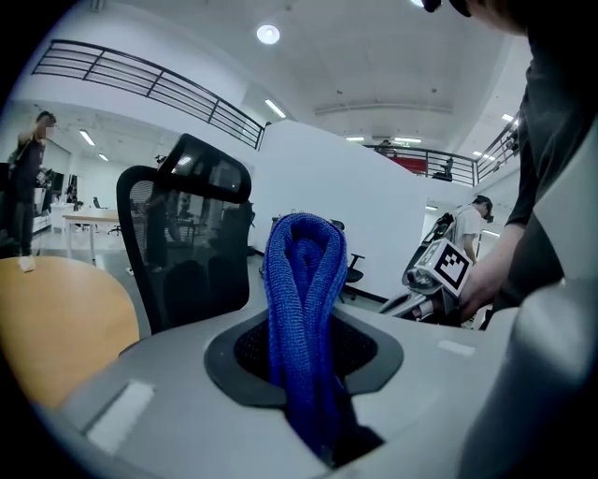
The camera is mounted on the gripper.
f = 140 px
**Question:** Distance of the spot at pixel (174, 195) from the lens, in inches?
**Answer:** About 12.8 inches.

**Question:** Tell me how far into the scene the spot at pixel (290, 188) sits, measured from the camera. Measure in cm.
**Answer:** Its depth is about 297.3 centimetres.

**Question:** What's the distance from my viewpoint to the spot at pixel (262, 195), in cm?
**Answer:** Somewhere near 338.3 centimetres.

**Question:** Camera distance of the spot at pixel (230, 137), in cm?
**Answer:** Roughly 288.0 centimetres.

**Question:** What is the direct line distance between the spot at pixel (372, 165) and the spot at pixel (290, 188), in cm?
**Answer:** Straight line: 169.9 centimetres.

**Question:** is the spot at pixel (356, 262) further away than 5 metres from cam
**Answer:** no

